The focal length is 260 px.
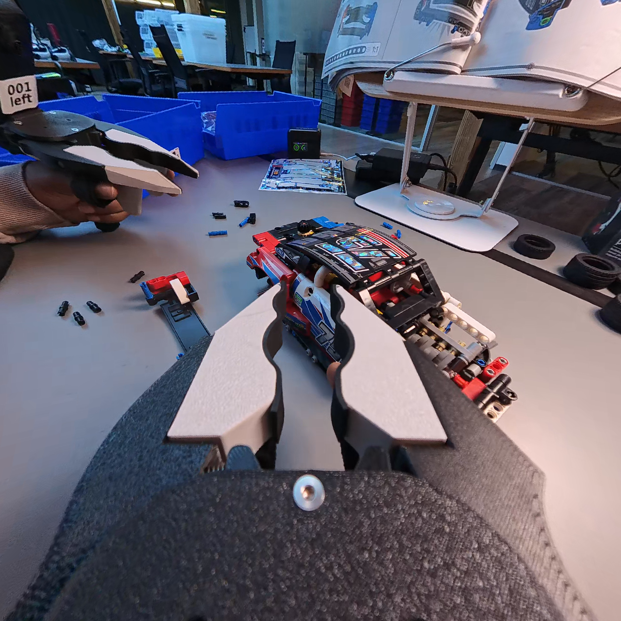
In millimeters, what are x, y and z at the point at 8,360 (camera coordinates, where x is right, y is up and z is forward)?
(-232, -38, 200)

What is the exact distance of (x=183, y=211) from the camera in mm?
399

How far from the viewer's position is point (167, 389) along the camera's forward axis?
0.244 ft

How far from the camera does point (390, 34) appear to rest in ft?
1.039

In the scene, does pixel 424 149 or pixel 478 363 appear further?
pixel 424 149

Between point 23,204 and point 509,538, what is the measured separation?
0.437 meters

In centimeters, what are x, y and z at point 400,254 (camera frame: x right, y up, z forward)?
(7.0, 4.3, 20.1)

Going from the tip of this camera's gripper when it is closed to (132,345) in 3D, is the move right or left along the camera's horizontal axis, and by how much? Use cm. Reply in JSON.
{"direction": "left", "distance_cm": 14.7}

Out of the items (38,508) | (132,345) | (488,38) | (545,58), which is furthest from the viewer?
(488,38)

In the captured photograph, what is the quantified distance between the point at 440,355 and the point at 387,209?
319mm

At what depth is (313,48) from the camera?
4299 mm

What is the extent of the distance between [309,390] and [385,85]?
392 millimetres

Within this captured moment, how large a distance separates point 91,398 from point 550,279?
0.462m

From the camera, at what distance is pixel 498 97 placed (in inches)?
10.97

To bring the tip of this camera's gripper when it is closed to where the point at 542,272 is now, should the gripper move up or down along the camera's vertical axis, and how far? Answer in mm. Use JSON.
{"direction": "up", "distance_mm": 32}

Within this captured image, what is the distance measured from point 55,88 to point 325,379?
110.72 inches

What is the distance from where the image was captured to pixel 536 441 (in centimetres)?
17.2

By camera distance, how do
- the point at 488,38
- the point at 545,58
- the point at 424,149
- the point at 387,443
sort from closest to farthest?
the point at 387,443, the point at 545,58, the point at 488,38, the point at 424,149

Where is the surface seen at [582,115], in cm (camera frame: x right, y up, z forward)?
(27.0, 19.3, 25.8)

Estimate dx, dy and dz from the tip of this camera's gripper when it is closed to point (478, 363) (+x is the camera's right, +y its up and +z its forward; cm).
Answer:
(11.6, -5.1, 2.7)

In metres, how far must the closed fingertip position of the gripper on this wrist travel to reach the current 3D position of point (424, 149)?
4.297

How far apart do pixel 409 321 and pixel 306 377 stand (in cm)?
8.6

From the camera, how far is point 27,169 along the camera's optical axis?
26.7cm

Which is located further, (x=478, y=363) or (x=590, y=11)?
(x=590, y=11)

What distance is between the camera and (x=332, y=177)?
531 millimetres

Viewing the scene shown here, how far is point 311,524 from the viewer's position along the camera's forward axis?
46 mm
